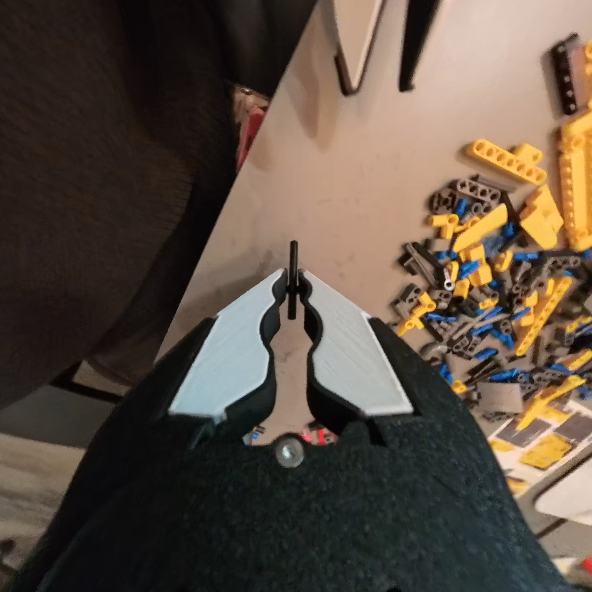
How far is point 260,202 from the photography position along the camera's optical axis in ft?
0.506

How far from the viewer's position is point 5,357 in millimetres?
131

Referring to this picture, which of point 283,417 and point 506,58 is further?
point 283,417

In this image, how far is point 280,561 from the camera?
3.9 centimetres

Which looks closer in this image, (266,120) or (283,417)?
(266,120)

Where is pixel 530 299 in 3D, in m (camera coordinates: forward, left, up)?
(0.192, -0.181, -0.003)

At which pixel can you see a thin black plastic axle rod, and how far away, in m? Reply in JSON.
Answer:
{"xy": [292, 282], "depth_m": 0.141}

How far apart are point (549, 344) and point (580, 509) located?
0.320 m

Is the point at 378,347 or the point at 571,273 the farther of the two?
the point at 571,273

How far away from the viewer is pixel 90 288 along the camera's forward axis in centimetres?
14.7

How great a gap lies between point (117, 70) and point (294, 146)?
90mm

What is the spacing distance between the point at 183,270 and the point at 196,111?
9.9 cm

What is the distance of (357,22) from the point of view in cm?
8.2

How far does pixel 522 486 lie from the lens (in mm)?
311

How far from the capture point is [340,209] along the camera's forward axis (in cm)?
16.0

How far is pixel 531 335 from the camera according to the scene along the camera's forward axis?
20.6 cm

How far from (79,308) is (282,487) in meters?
0.165

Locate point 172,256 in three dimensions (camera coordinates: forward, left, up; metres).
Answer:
(0.175, 0.087, 0.028)
